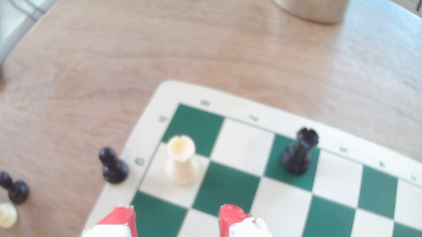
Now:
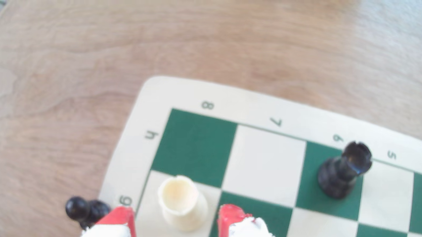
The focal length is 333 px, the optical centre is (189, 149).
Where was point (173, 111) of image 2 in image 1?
[180, 105]
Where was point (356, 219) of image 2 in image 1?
[310, 191]
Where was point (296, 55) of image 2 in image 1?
[274, 75]
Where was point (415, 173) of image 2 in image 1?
[364, 165]
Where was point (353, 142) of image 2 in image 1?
[305, 128]
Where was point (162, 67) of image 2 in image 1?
[175, 75]
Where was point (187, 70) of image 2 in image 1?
[192, 78]
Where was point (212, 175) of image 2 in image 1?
[204, 149]
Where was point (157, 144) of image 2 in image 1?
[166, 125]
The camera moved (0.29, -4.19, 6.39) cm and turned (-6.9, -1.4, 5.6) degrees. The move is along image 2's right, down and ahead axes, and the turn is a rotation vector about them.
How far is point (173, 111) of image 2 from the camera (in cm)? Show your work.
In image 1: (180, 105)
Lens distortion: small
Corrected for the turn = (180, 105) rotated by (6.9, 1.4, -5.6) degrees = (182, 64)
Shift in y = 64 - 111 = -47 px
Pixels from centre = 64 - 149 = -85 px
Depth = (focal length * move down - pixels from centre * move ahead) / shift = (333 * (-4.19) - (-85) * 6.39) / (-47) = (-1395.27 - (-543.15)) / (-47) = -852.12 / (-47) = 18.1 cm
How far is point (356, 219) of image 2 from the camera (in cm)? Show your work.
In image 1: (310, 191)
Lens distortion: too large to triangulate
Depth by eye: about 14.8 cm
